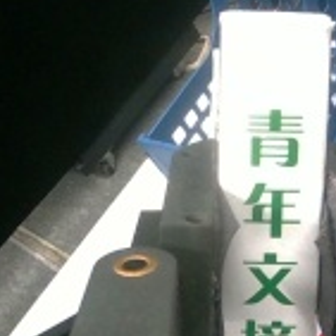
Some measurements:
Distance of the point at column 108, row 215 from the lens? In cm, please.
Looks like 46.9 centimetres.
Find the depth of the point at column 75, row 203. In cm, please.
148.5 centimetres.
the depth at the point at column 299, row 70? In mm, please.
Somewhere near 84 millimetres.
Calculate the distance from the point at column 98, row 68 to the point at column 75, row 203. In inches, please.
Best guess: 15.2 inches.
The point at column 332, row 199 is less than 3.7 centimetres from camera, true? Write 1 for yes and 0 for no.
0
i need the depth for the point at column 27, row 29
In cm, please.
Estimated at 121.7 centimetres.
